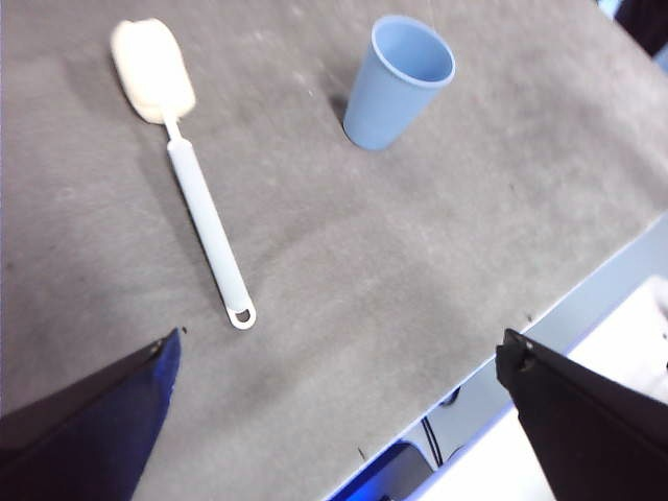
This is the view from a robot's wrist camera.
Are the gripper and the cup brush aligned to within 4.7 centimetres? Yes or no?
no
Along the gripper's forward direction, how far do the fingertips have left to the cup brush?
24.8 centimetres
